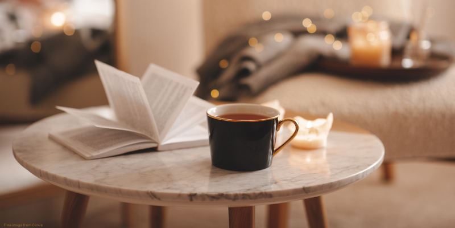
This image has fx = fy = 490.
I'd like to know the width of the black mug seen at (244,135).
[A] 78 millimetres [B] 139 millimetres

A

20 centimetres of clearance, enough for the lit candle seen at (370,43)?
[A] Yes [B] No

A

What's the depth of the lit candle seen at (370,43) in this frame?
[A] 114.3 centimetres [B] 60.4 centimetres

A

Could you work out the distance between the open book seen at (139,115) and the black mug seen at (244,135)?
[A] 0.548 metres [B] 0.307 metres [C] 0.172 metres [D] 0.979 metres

C

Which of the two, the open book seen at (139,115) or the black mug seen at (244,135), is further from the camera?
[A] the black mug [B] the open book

B

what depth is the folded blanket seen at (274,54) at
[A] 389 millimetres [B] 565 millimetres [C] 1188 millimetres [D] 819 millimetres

C

